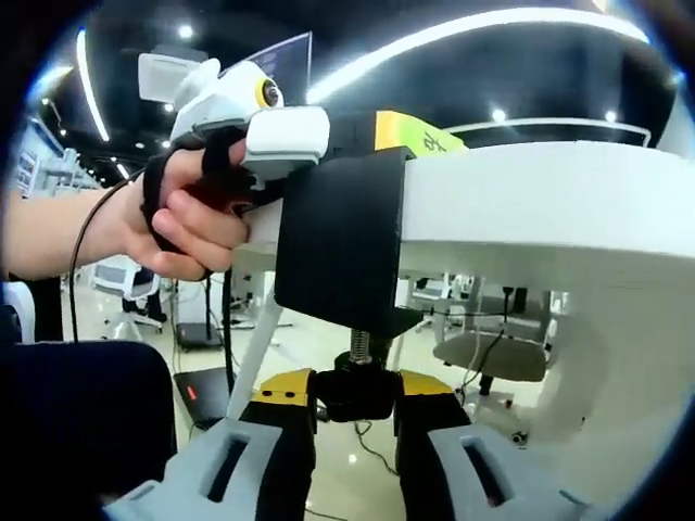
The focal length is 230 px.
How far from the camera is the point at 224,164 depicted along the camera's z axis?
0.085 metres

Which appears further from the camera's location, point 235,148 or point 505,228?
point 235,148

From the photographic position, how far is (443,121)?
2707 millimetres

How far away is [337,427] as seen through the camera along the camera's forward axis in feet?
2.765

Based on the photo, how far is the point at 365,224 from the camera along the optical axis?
63 mm

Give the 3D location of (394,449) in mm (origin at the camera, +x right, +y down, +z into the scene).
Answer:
(149, 774, 695)

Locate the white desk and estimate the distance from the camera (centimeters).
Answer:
(543, 195), 3.6 centimeters

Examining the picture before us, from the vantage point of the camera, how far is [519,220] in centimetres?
4.0

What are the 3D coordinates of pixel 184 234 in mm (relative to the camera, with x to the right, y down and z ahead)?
(-102, -16, 105)

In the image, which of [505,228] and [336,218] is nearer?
[505,228]

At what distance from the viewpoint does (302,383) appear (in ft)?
0.282

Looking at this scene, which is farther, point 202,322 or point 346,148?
point 202,322

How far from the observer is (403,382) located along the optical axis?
0.284 feet

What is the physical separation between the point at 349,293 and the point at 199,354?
1.726 meters

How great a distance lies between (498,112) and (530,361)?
3.098m

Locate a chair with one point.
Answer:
(489, 353)

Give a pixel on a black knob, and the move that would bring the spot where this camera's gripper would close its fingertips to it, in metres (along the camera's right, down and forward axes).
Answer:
[353, 395], offset (-0.013, 0.004, -0.038)

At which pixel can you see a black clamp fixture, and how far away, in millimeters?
(342, 233), 67 millimeters

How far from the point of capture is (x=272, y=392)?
0.252 ft

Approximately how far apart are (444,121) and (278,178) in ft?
11.596

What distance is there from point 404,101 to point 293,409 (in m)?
3.382
